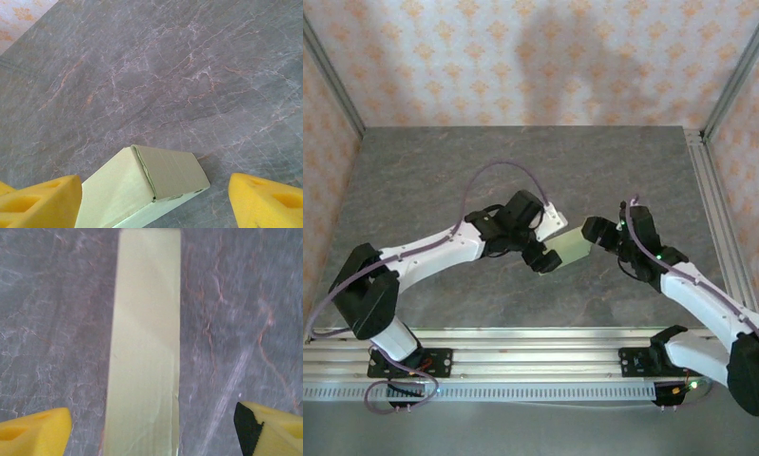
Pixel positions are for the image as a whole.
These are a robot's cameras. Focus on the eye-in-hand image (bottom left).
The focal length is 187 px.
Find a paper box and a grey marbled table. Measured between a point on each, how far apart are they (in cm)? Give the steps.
Paper box: at (144, 347), depth ≈ 10.9 cm
Grey marbled table: at (57, 299), depth ≈ 21.9 cm
Gap in the image plane ≈ 11.9 cm
Depth gap = 21.9 - 10.9 = 11.0 cm
Straight-line distance = sqrt(gap in the image plane^2 + depth gap^2) = sqrt(11.9^2 + 11.0^2) = 16.2 cm
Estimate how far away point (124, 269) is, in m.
0.119
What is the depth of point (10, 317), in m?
0.213
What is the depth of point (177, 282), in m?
0.118
